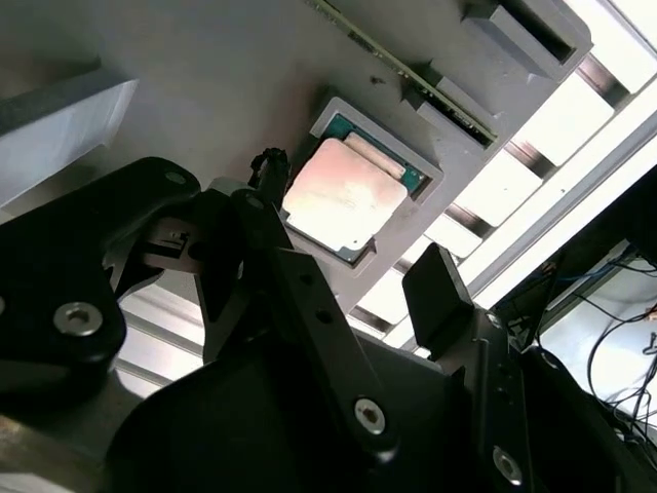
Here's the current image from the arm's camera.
**Question:** Please tell me the depth of the thin green memory stick at pixel (372, 46) as seen from the camera.
**Answer:** 14.2 cm.

**Question:** Can you estimate how far the thin green memory stick at pixel (372, 46) is from the surface at (152, 358)?
**Answer:** 21.9 cm.

**Question:** i need the depth for the surface at (171, 285)
**Answer:** 21.6 cm.

**Question:** Would the surface at (493, 316) be more than 24 cm from the camera in this shot? Write 1 for yes and 0 for no.
**Answer:** 0

**Question:** How much distance lies between the surface at (373, 156) and the surface at (618, 425), point to point?
**Answer:** 181.2 cm.

**Question:** What's the z-distance of the surface at (152, 358) from the camera?
**Answer:** 25.3 cm.

